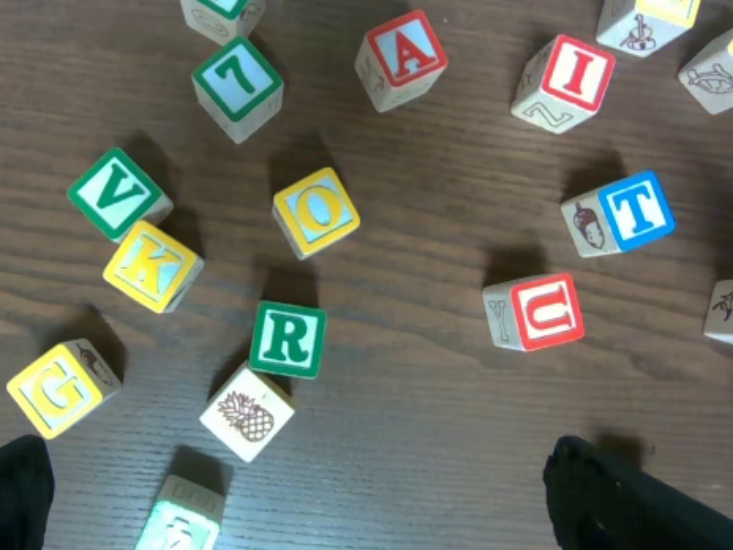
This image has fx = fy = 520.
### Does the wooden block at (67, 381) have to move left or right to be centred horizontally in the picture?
right

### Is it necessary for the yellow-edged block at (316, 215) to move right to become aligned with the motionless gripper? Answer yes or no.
no

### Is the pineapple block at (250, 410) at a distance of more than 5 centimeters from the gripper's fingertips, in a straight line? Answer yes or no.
yes

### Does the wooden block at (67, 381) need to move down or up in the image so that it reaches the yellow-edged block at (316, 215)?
up

